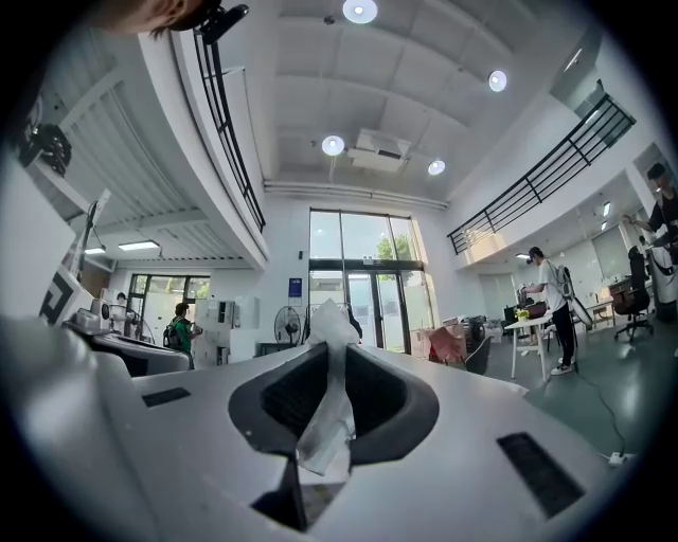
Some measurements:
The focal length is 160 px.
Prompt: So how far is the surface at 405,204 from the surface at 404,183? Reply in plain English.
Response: 3.2 feet

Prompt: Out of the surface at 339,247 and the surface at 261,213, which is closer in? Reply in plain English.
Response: Pretty sure it's the surface at 261,213.

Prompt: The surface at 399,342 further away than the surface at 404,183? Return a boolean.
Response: false

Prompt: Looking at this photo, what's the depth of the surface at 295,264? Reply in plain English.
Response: It's 12.8 feet away.

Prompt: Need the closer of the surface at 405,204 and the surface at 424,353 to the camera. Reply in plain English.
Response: The surface at 424,353, I think.

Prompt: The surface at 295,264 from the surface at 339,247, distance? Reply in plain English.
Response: 4.6 feet or so.

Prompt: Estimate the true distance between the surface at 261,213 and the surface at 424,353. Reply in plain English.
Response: I'd say 16.5 feet.

